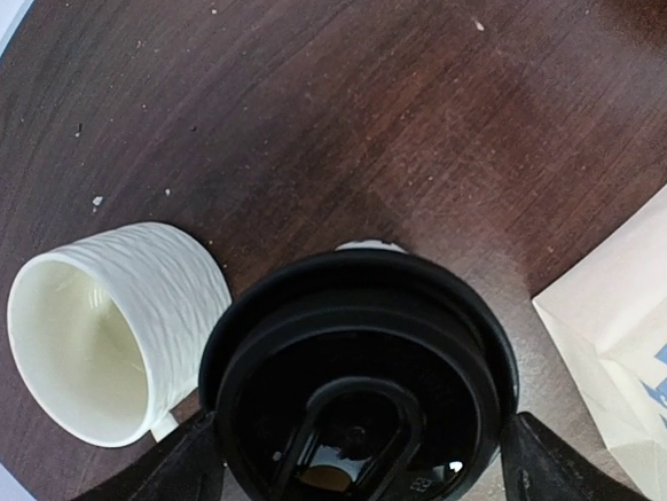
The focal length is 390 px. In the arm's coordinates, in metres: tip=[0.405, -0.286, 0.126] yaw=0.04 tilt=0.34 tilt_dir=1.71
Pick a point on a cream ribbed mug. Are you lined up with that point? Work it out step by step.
Cream ribbed mug: pixel (109, 335)
Spot straight below the gripper: (363, 436)
Offset right in the picture ~ -0.167 m
Offset up in the picture ~ -0.019 m (as if seen from straight overhead; perspective puts the point's pixel above the landing spot)
Picture right, in the arm's axes = (cos(yaw), sin(yaw)) = (cos(0.04), sin(0.04)) = (0.999, 0.040)
Picture up, in the arm's axes = (-sin(yaw), cos(yaw)) = (-0.040, 0.999)
Move = offset right * picture right + offset up * picture up = -0.167 * (0.999, 0.040) + (-0.019) * (-0.040, 0.999) = (-0.166, -0.026) m
Goal = tip + move = (0.405, -0.286) + (-0.166, -0.026) = (0.239, -0.312) m
Length of the move = sqrt((-0.166)**2 + (-0.026)**2) = 0.168 m
Lined up (within 0.02 m)? 0.168 >= 0.02, so no
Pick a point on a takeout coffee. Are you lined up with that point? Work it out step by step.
Takeout coffee: pixel (361, 375)
Spot straight below the gripper: (363, 436)
Offset right in the picture ~ 0.000 m
Offset up in the picture ~ 0.021 m
Picture right, in the arm's axes = (cos(yaw), sin(yaw)) = (cos(0.04), sin(0.04)) = (0.999, 0.040)
Picture up, in the arm's axes = (-sin(yaw), cos(yaw)) = (-0.040, 0.999)
Move = offset right * picture right + offset up * picture up = 0.000 * (0.999, 0.040) + 0.021 * (-0.040, 0.999) = (-0.001, 0.021) m
Goal = tip + move = (0.405, -0.286) + (-0.001, 0.021) = (0.404, -0.265) m
Length of the move = sqrt((-0.001)**2 + 0.021**2) = 0.021 m
Lined up (within 0.02 m)? 0.021 >= 0.02, so no
